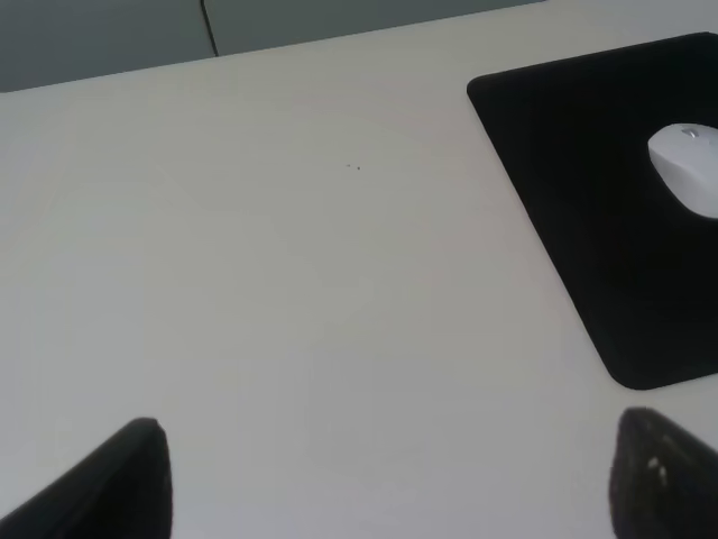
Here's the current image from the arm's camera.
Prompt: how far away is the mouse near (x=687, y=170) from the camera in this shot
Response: 48.5 centimetres

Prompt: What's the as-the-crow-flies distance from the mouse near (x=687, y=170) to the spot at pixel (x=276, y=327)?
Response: 30.8 centimetres

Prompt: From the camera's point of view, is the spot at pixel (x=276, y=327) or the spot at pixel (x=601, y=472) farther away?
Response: the spot at pixel (x=276, y=327)

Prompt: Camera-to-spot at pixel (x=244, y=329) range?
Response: 44.9 centimetres

